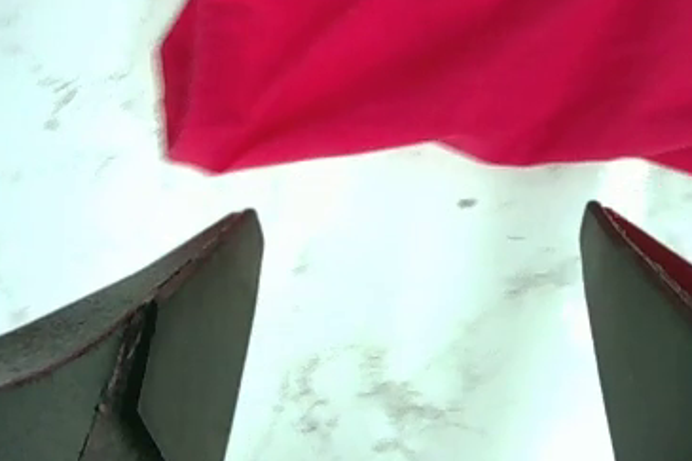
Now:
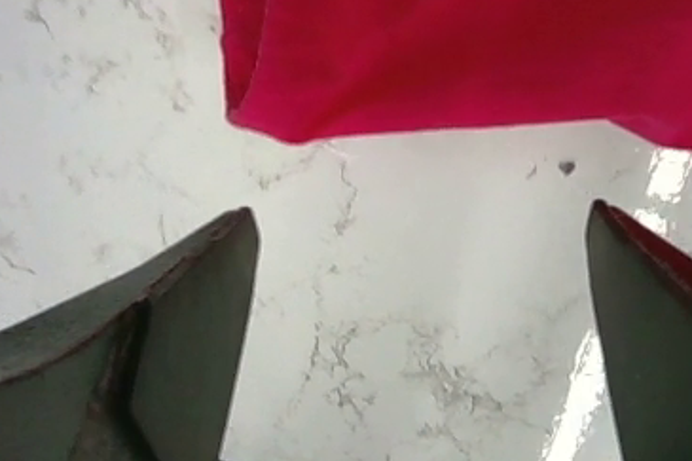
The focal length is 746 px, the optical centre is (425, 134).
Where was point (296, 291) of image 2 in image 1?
[265, 331]
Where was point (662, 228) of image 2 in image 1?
[544, 243]
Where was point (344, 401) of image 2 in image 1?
[310, 427]
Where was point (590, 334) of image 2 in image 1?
[503, 339]
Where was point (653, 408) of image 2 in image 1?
on the gripper
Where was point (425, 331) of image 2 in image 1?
[374, 353]
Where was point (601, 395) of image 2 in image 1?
[520, 392]
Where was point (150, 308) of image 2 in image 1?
on the gripper
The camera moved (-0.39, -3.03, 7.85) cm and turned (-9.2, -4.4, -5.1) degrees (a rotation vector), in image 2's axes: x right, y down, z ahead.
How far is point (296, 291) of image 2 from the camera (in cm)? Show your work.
In image 1: (265, 331)
Lens distortion: small
Corrected for the turn = (265, 331) rotated by (9.2, 4.4, 5.1) degrees = (317, 194)
Disparity in y = 194 - 291 = -97 px
Pixels from centre = 194 - 134 = 60 px
Depth = (focal length * move down - pixels from centre * move ahead) / disparity = (746 * (-3.03) - 60 * 7.85) / (-97) = (-2260.38 - 471) / (-97) = -2731.38 / (-97) = 28.2 cm
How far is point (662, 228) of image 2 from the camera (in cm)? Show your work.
In image 1: (544, 243)
Lens distortion: small
Corrected for the turn = (544, 243) rotated by (9.2, 4.4, 5.1) degrees = (597, 136)
Disparity in y = 136 - 228 = -92 px
Pixels from centre = 136 - 134 = 2 px
Depth = (focal length * move down - pixels from centre * move ahead) / disparity = (746 * (-3.03) - 2 * 7.85) / (-92) = (-2260.38 - 15.7) / (-92) = -2276.08 / (-92) = 24.7 cm
